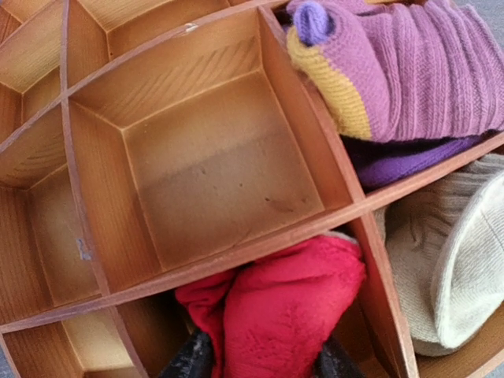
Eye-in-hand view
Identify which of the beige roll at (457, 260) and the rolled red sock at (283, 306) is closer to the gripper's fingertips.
rolled red sock
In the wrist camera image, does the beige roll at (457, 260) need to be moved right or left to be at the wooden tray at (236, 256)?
left
